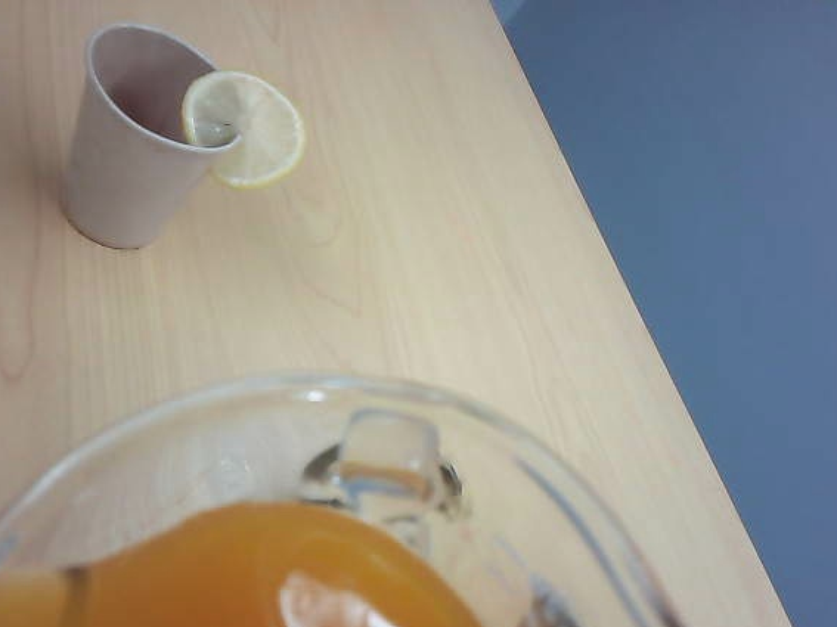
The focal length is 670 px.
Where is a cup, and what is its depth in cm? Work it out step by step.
Location: (133, 168)
Endpoints: (133, 247), (169, 33)
Size in pixels = √((169 − 133)² + (247 − 33)²) = 217 px
Physical size ≈ 11.1 cm
Distance from the camera = focal length × physical size / size in pixels = 670 × 11.1 / 217 = 34.3 cm
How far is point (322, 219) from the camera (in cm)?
48.5
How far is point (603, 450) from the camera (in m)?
0.55
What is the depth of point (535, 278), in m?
0.63
